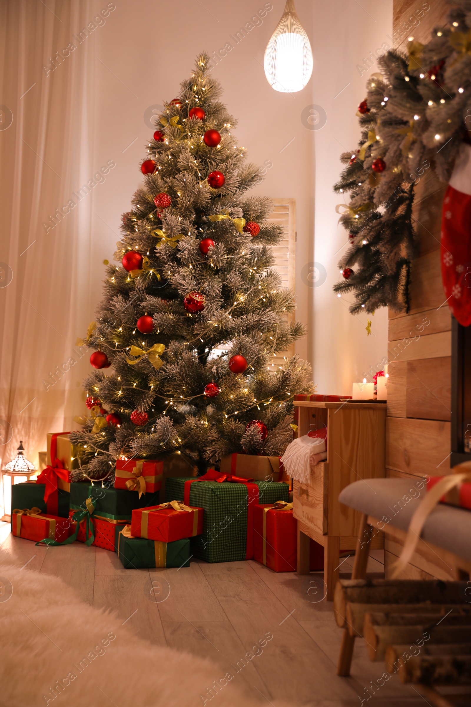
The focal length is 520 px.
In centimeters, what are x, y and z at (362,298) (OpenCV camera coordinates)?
(40, -17, 162)

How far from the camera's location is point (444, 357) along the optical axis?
4.62 feet

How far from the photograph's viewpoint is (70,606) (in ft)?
4.97

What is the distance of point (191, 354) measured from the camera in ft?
7.70

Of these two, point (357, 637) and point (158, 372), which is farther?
point (158, 372)

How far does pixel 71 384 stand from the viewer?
308cm

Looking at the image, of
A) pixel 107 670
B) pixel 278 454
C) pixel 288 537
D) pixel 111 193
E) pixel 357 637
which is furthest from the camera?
pixel 111 193

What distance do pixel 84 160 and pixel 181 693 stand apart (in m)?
2.97

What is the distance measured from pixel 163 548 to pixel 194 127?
6.36ft

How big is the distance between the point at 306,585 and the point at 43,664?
0.95 m

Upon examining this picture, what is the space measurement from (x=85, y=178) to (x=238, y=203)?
1196 millimetres

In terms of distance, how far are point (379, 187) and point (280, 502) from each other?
4.23 ft

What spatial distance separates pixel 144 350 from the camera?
234cm

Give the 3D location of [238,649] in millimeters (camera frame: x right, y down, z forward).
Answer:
(6, 751, 1316)

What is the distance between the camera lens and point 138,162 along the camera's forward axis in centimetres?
331

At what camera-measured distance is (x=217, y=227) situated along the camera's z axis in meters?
2.46

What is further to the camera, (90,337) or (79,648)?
(90,337)

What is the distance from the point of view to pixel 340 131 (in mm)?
2881

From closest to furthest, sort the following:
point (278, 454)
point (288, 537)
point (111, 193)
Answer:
1. point (288, 537)
2. point (278, 454)
3. point (111, 193)

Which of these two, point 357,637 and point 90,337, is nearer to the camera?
point 357,637

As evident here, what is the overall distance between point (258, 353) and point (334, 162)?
53.3 inches

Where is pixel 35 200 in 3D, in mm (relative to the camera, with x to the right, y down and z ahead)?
(-1187, -906, 3074)

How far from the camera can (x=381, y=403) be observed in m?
1.75
